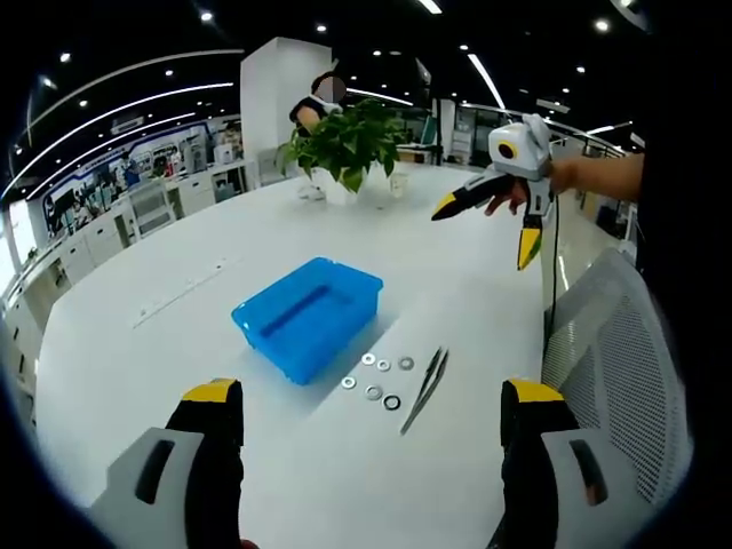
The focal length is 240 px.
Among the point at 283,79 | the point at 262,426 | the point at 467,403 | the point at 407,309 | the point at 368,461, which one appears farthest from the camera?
the point at 283,79

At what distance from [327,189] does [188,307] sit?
0.582 metres

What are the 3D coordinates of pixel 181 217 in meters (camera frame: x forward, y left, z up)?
(1.841, 1.934, 0.577)

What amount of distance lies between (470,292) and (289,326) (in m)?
0.288

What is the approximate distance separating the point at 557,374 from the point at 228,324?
0.498 meters

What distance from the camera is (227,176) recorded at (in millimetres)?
3011

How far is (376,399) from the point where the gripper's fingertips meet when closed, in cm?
13.3

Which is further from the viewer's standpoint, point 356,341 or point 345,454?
point 356,341

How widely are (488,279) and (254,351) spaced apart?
402mm

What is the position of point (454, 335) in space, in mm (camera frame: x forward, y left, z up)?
(302, -111, -81)

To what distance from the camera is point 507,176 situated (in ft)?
0.894

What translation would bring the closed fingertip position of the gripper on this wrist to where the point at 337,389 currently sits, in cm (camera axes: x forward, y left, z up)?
(12.1, 4.0, -6.4)

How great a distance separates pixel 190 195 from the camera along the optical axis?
1862 mm

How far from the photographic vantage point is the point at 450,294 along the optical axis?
37.8cm

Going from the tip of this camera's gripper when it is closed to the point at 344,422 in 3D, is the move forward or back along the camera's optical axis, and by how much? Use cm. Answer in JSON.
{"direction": "forward", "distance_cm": 8.9}

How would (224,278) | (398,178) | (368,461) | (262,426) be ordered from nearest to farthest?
(368,461) < (262,426) < (224,278) < (398,178)

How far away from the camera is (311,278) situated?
1.187 feet

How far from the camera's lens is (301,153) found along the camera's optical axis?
2.019 feet

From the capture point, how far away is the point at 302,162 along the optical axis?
0.673 m

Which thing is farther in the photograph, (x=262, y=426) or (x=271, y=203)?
(x=271, y=203)

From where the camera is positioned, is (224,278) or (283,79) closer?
(224,278)

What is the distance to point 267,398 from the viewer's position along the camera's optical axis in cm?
21.9

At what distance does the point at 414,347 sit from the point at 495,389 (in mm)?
115

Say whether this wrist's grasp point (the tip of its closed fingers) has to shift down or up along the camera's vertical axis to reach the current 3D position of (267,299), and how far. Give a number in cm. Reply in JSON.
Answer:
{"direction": "up", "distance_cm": 2.6}

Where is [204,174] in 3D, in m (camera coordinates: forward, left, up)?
(1.935, 1.766, 1.058)

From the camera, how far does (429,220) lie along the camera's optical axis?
0.653 metres

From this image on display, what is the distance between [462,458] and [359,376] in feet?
0.470
